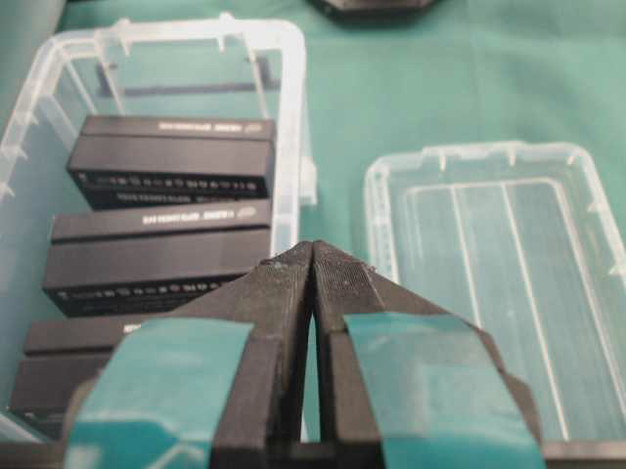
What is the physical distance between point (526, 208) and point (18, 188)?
1.277 ft

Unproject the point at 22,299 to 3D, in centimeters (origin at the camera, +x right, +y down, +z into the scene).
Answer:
(-16.8, 4.4, 37.8)

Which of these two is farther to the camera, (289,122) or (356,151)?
(356,151)

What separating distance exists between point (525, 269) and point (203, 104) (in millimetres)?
285

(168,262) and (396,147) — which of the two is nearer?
(168,262)

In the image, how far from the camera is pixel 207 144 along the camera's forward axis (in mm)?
442

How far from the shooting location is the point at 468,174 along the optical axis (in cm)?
55.2

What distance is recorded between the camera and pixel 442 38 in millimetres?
658

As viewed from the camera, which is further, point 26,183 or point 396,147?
point 396,147

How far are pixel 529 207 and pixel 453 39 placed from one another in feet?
0.732

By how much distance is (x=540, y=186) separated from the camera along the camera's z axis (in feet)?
1.769

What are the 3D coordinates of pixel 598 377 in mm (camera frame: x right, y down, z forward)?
(209, 107, 441)

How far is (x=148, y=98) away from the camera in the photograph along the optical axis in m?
0.495

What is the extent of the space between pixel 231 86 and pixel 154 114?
0.071 meters

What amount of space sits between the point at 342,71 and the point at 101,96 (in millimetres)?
257

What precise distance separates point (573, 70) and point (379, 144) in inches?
8.29

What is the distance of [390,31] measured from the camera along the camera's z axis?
0.669 meters

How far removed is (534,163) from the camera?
1.806 ft

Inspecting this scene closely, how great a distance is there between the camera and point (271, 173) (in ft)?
1.443

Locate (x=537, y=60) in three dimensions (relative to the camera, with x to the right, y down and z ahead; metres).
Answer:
(0.235, -0.166, 0.626)

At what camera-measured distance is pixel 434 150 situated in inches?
22.01
